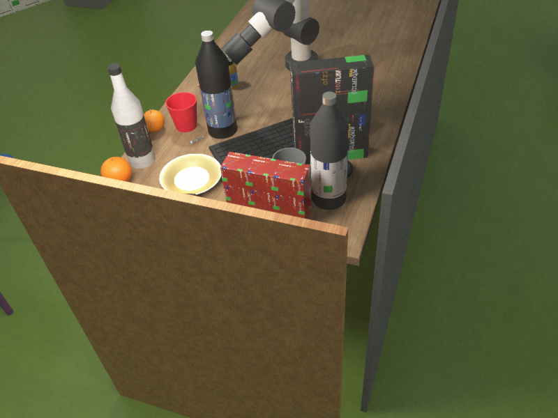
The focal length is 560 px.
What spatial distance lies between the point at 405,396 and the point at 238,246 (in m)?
1.06

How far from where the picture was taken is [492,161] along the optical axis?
2608 millimetres

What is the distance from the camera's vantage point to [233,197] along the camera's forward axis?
1.37 m

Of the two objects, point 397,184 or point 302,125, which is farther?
point 302,125

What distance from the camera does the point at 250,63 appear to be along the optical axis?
191.8 cm

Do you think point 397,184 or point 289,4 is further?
point 289,4

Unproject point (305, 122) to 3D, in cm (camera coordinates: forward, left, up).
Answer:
(143.0, -6.9, 22.1)

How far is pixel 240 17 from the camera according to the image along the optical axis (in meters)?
2.15

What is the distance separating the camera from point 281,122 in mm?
1648

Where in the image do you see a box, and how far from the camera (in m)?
(349, 98), 1.389 m

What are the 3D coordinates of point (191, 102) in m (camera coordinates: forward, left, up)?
(1.663, 0.261, 0.317)

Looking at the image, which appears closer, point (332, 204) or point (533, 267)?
point (332, 204)

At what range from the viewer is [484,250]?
224.0 cm

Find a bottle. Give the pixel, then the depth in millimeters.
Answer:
(328,155), 1275 millimeters

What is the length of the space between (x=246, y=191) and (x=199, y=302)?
0.28m

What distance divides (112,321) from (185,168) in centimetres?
45.9

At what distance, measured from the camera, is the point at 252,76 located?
1858 mm

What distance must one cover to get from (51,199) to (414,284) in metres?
1.43

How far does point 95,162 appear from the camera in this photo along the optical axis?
2.78m

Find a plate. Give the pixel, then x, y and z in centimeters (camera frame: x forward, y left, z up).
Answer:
[190, 174], at (152.4, 24.1, 9.4)
